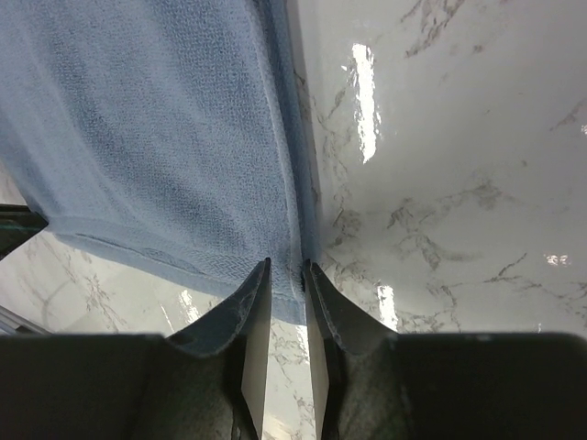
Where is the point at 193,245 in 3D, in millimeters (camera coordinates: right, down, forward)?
(-52, 13, 187)

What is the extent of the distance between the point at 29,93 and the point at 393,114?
0.213 m

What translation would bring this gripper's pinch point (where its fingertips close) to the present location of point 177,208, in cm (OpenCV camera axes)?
(-5.6, -2.7, 3.1)

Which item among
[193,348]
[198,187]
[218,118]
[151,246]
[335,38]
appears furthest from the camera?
[151,246]

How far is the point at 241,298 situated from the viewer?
103mm

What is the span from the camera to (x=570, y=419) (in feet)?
0.098

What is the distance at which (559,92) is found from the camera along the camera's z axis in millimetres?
87

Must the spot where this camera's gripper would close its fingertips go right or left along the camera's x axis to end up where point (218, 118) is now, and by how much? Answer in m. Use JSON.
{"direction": "left", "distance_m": 0.027}

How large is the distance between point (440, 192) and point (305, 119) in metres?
0.052

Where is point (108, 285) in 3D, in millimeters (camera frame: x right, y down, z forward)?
(-153, 54, 297)

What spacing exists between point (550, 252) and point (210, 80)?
0.127m

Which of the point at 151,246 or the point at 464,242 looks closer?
the point at 464,242

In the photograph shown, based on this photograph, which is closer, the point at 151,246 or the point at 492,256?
the point at 492,256

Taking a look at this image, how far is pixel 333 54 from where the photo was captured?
11.1 cm

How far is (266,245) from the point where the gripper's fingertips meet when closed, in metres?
0.017

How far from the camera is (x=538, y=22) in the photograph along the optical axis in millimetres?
83

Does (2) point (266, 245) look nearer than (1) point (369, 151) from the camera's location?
No

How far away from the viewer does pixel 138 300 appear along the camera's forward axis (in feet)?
0.918

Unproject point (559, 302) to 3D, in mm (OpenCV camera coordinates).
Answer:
(84, 26, 111)

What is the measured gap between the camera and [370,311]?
6.12 inches

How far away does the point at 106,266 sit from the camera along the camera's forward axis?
0.916 ft

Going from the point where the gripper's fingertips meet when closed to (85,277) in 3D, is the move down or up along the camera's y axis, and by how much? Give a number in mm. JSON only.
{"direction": "down", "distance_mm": 29}

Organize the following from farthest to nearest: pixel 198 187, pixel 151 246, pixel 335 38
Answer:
pixel 151 246 > pixel 198 187 > pixel 335 38

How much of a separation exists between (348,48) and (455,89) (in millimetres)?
34

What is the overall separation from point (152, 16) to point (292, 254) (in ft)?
0.354

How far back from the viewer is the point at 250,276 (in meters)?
0.126

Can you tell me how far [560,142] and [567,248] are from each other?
0.032 m
